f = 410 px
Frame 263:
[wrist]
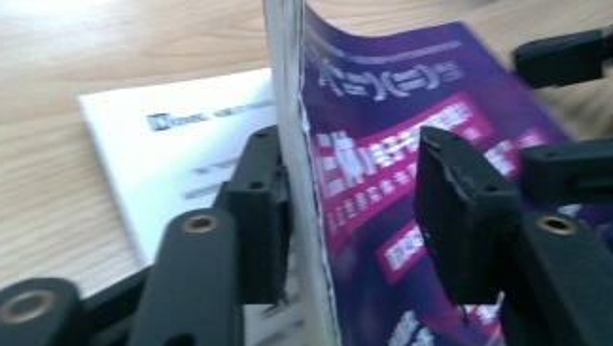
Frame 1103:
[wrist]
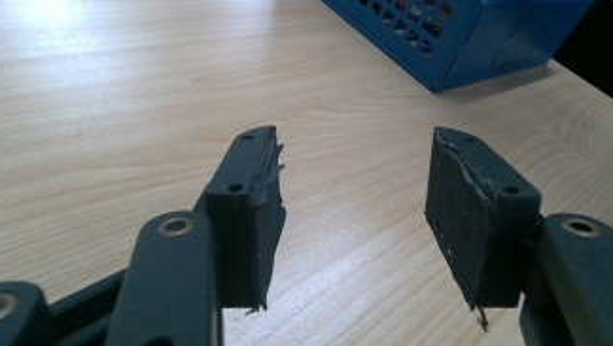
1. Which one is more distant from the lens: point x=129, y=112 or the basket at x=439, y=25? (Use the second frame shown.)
the basket at x=439, y=25
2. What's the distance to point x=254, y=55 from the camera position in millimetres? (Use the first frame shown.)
around 173 mm
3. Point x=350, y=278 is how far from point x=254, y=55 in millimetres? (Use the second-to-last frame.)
around 103 mm
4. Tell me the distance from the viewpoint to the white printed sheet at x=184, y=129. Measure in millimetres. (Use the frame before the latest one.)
around 146 mm
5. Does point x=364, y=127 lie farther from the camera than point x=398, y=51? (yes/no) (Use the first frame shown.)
no
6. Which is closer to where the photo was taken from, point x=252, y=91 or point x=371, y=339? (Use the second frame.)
point x=371, y=339
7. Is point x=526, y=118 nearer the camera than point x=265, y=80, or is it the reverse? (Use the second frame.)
point x=265, y=80
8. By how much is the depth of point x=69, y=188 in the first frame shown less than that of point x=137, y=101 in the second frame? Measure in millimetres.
130 mm
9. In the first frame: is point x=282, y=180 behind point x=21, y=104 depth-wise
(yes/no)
no
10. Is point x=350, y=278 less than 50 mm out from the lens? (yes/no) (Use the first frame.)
no
